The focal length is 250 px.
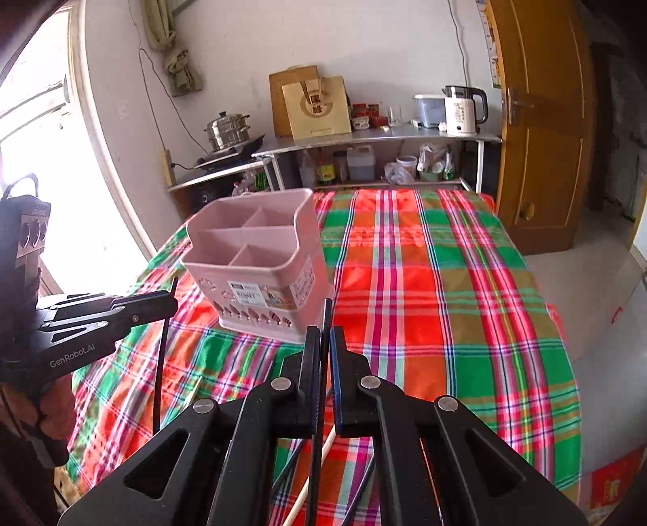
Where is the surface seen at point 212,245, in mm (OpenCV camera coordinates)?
(-131, -32, 279)

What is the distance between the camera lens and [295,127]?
1.148 meters

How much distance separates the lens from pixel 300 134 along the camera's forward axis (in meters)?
1.176

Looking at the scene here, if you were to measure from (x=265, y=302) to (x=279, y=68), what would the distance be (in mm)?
1579

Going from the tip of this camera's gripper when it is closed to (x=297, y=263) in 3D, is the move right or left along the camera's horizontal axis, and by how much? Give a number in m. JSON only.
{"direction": "left", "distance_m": 0.023}

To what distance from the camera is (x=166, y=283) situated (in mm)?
420

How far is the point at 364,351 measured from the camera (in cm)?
24.8

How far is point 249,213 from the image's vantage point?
11.60 inches

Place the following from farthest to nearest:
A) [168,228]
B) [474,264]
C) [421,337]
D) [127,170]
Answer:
[168,228], [127,170], [474,264], [421,337]

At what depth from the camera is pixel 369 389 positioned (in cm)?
7.4

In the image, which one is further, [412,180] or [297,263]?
[412,180]

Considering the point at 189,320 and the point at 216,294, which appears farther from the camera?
the point at 189,320

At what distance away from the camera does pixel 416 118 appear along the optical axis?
46.79 inches

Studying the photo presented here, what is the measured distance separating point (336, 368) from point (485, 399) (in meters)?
0.191

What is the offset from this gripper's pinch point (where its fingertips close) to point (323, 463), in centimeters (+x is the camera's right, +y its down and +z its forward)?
(0.1, 13.0, 3.9)

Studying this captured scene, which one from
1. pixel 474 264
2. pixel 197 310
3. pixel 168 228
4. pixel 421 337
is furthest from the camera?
pixel 168 228

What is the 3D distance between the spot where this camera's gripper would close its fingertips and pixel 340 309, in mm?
175

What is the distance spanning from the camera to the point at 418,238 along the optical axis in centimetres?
38.2

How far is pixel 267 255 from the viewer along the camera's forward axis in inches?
10.36

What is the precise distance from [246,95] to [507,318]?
1.749 metres

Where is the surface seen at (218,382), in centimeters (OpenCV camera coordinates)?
(-11.8, 12.7, 24.9)

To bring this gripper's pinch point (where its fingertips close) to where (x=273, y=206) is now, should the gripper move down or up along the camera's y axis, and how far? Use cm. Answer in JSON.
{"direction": "up", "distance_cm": 11.2}

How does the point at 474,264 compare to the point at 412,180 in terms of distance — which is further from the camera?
the point at 412,180

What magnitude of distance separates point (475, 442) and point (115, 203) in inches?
62.61

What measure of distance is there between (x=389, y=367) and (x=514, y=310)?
0.172 meters

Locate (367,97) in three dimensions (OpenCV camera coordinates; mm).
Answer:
(272, -1027, 1192)

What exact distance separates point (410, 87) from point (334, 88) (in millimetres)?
493
